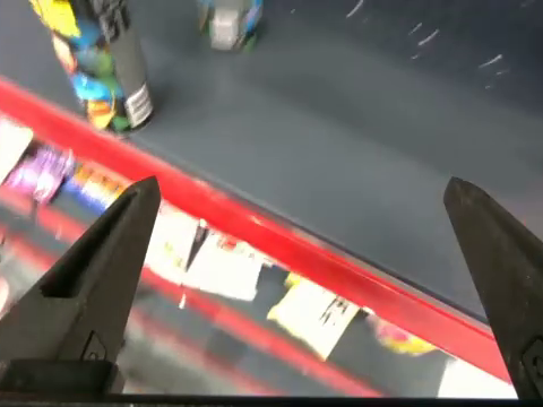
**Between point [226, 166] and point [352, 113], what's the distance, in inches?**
6.5 in

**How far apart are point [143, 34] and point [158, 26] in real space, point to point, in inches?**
1.1 in

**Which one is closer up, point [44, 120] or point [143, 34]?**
point [44, 120]

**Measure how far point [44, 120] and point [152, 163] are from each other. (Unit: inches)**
5.4 in

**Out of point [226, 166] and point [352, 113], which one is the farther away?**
point [352, 113]

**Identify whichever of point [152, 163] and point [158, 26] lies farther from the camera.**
point [158, 26]

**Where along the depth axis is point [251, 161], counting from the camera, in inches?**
14.6 in

